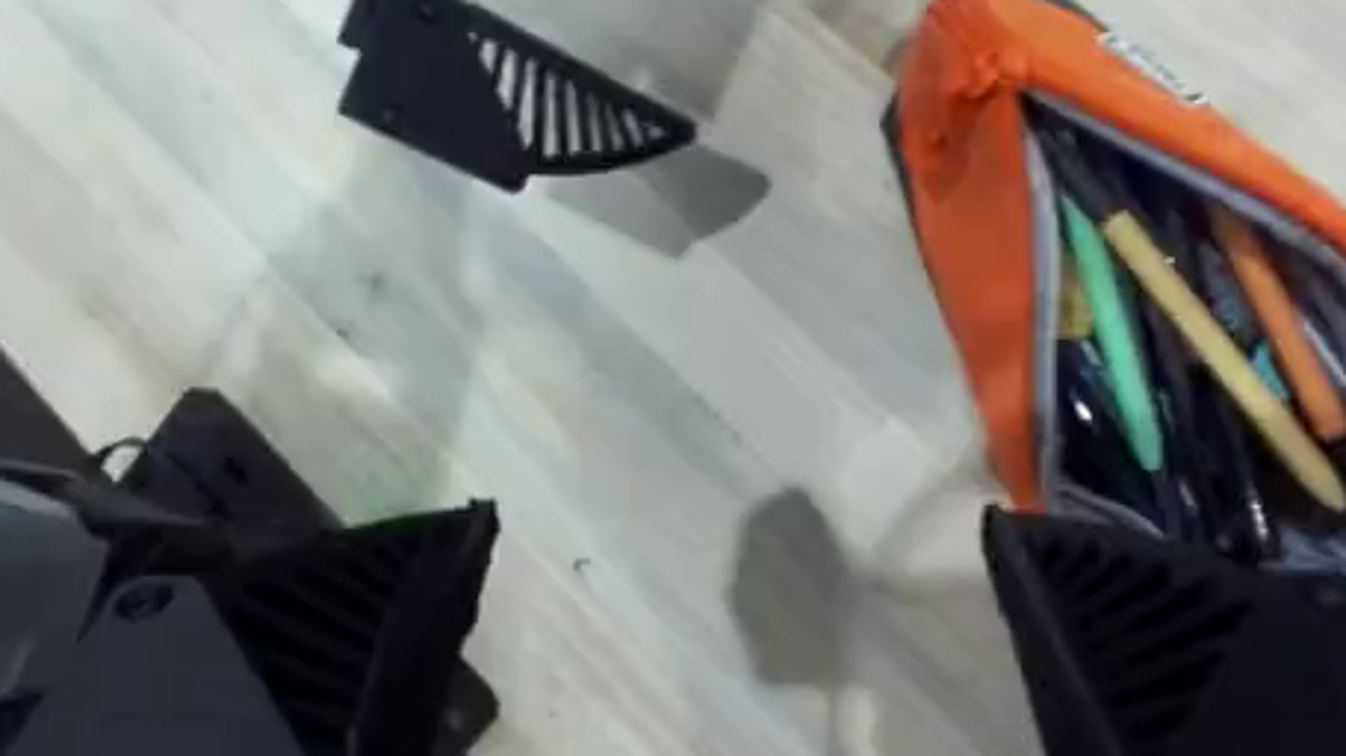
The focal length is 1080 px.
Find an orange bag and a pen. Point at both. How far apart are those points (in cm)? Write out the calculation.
Orange bag: pixel (1005, 51), depth ≈ 30.3 cm
Pen: pixel (1300, 459), depth ≈ 32.4 cm
Offset in the image plane ≈ 14.9 cm
Depth offset = 32.4 - 30.3 = 2.1 cm
Straight-line distance = √(offset in the image plane² + depth offset²) = √(14.9² + 2.1²) = 15.0 cm
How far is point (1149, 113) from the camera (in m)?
0.299
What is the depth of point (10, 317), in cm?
52.8
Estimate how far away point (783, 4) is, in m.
0.415
